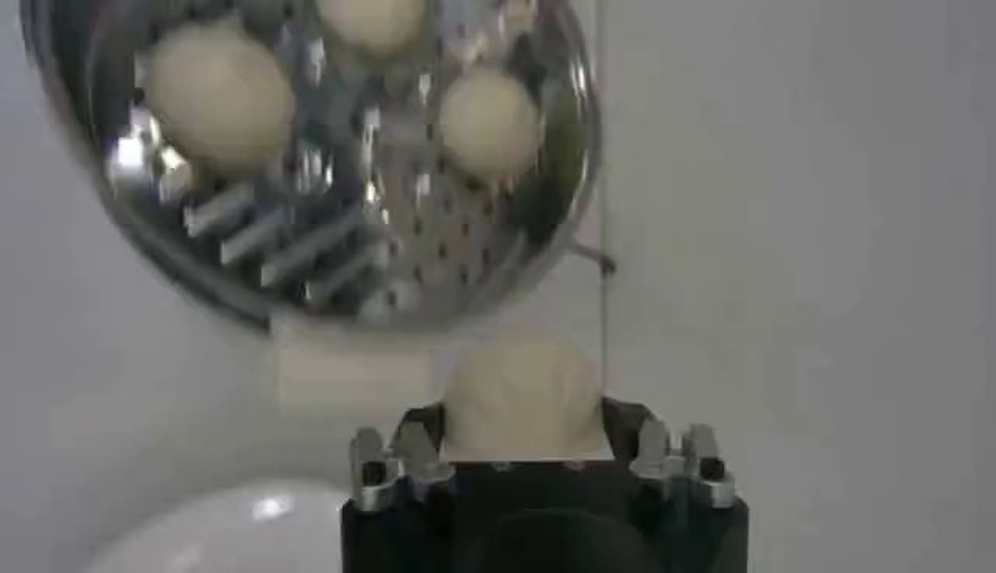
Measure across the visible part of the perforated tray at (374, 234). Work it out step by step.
Actual span ≈ 28.2 cm
Edge pixels: (84, 166), (599, 166)
Apparent span = 599 - 84 = 515 px
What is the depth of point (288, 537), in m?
0.390
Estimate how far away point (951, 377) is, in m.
0.798
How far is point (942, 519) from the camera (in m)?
0.737
